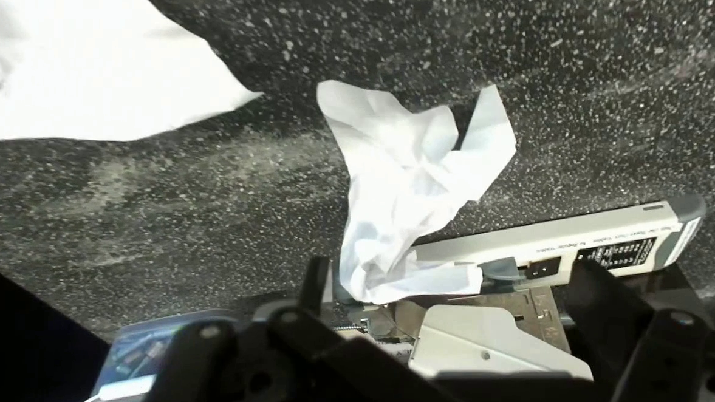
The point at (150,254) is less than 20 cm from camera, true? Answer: no
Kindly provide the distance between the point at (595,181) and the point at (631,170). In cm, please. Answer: 2.5 cm
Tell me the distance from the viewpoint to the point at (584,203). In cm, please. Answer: 35.5 cm
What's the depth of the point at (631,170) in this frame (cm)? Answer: 32.9 cm
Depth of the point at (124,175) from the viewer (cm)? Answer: 30.6 cm
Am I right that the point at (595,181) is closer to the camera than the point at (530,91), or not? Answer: no
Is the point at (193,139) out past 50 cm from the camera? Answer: no
